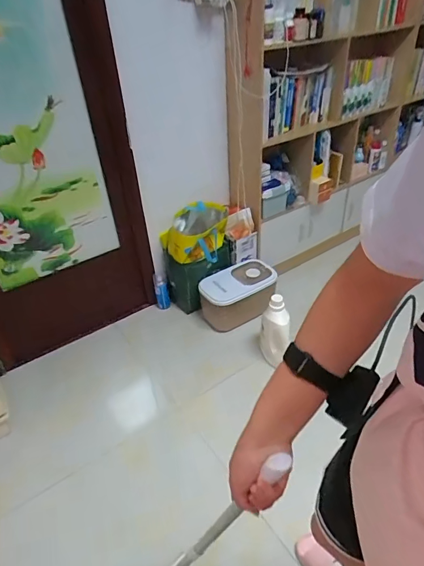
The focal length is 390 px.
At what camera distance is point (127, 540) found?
5.090 feet

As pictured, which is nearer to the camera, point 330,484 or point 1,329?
point 330,484

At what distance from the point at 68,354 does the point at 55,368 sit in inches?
3.25

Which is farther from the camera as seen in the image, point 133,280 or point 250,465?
point 133,280

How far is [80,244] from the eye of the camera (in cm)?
165.9

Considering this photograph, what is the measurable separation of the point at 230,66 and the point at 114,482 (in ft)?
5.587

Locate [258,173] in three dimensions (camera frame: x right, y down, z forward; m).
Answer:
(0.214, -0.504, 1.804)

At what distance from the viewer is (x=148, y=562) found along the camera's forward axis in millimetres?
1535

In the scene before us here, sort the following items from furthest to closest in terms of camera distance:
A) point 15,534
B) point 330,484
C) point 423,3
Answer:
point 423,3
point 15,534
point 330,484

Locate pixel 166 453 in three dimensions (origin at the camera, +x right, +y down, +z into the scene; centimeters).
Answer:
(-18.6, 70.7, 161.4)

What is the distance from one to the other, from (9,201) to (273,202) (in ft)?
3.717

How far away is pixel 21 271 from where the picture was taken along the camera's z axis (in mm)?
1576

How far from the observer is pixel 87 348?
184.0cm

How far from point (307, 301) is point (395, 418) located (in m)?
1.697

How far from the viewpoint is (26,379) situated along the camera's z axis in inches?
67.00

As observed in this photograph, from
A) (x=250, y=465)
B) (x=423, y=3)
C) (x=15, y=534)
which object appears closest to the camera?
(x=250, y=465)

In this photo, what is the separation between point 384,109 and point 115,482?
2.173 meters

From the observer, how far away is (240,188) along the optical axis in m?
1.875

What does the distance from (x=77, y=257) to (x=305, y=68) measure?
1249mm

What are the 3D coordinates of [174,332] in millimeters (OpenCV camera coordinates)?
(-190, 247, 1966)

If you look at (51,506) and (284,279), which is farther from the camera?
(284,279)

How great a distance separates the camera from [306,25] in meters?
1.483

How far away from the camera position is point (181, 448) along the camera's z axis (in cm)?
162.7
